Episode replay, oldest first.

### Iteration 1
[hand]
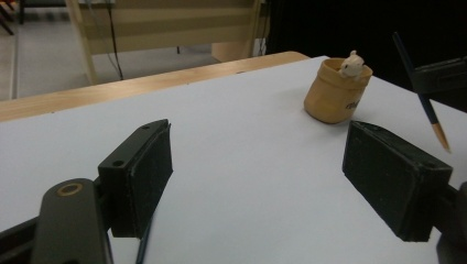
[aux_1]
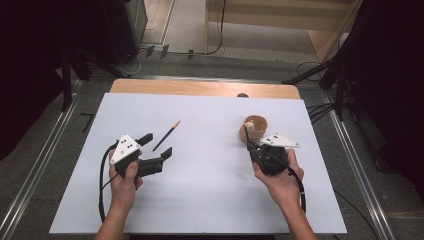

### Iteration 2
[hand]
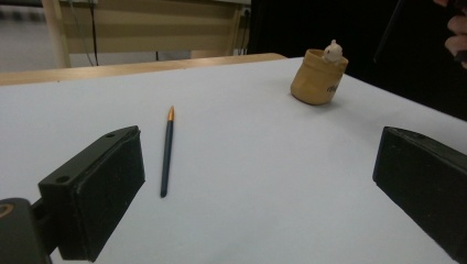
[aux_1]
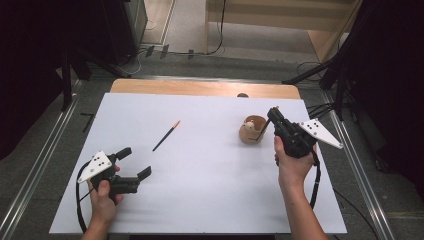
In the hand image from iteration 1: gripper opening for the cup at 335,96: 7.1 cm
